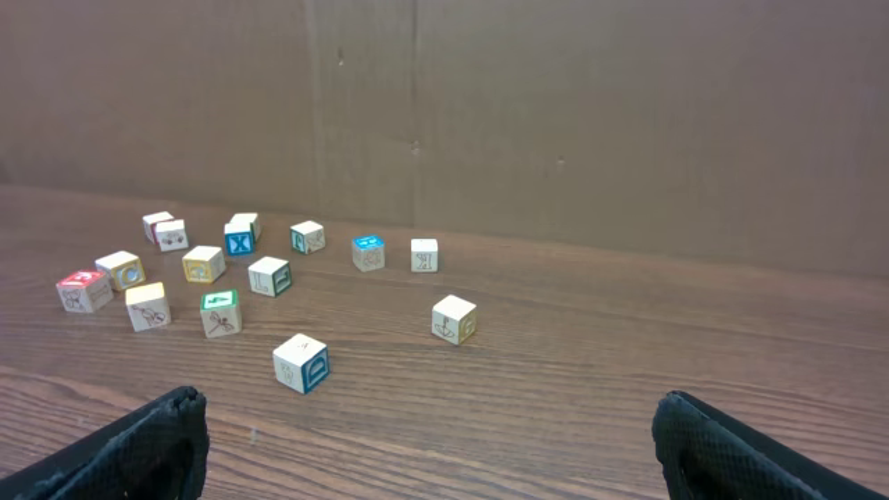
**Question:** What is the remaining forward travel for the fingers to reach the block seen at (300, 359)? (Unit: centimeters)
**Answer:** Roughly 20.4 centimeters.

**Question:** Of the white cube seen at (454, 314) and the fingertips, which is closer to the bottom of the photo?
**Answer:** The fingertips are nearer the bottom of the photo than the white cube seen at (454, 314).

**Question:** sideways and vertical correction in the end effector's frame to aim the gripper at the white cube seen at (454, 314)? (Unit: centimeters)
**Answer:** You'd move 1.1 centimeters right and 14.9 centimeters down.

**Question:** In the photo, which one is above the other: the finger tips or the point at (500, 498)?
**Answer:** The finger tips appear above the point at (500, 498) in the photo.

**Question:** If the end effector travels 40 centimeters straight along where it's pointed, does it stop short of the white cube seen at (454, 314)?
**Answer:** no

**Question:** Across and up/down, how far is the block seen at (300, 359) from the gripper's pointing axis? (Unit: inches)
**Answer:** It's 4.2 inches left and 5.8 inches down in the gripper's frame.

